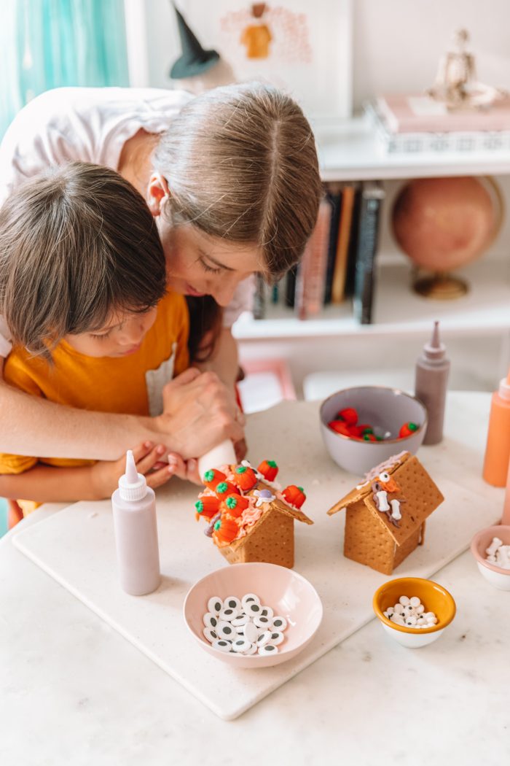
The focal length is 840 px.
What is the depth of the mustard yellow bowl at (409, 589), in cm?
95.8
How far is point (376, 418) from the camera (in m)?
1.277
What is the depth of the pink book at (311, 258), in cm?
201.8
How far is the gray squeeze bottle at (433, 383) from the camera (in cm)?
129.6
